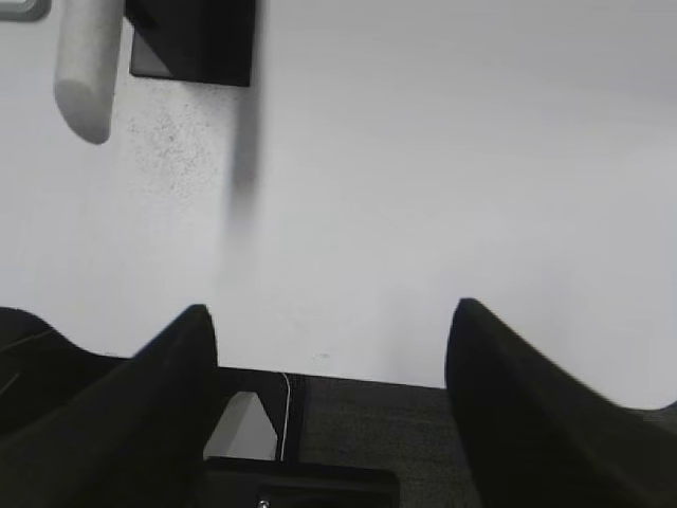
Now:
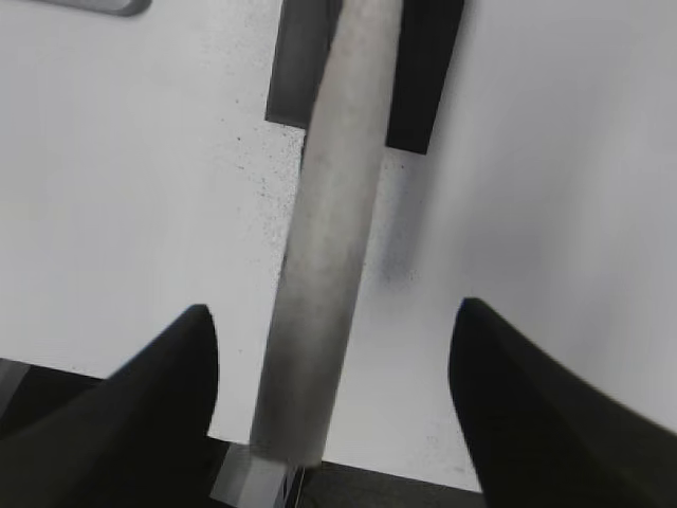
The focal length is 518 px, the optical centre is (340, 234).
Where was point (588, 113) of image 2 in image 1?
[356, 47]
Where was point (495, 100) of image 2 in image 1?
[292, 45]
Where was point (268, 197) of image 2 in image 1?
[137, 132]
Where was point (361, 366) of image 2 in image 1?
[226, 266]
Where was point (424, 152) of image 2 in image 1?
[249, 85]
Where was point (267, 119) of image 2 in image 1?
[131, 72]
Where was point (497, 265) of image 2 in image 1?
[319, 163]
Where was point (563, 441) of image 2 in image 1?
on the gripper
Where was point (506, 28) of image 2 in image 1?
[289, 0]
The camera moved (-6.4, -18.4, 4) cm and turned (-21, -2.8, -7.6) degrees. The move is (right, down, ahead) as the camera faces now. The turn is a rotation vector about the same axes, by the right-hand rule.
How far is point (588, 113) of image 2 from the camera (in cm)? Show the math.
In image 1: (356, 47)
Lens distortion: small
Without the rotation = (356, 47) rotated by (21, 2.8, 7.6) degrees = (434, -208)
Disparity in y = -208 - 113 = -321 px
Pixels from centre = -208 - 234 = -442 px
Depth = (focal length × move down - pixels from centre × move ahead) / disparity = (518 × (-18.4) - (-442) × 4) / (-321) = (-9531.2 - (-1768)) / (-321) = -7763.2 / (-321) = 24.2 cm
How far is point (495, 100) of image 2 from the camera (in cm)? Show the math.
In image 1: (292, 45)
Lens distortion: small
Without the rotation = (292, 45) rotated by (21, 2.8, 7.6) degrees = (355, -220)
Disparity in y = -220 - 100 = -320 px
Pixels from centre = -220 - 234 = -454 px
Depth = (focal length × move down - pixels from centre × move ahead) / disparity = (518 × (-18.4) - (-454) × 4) / (-320) = (-9531.2 - (-1816)) / (-320) = -7715.2 / (-320) = 24.1 cm
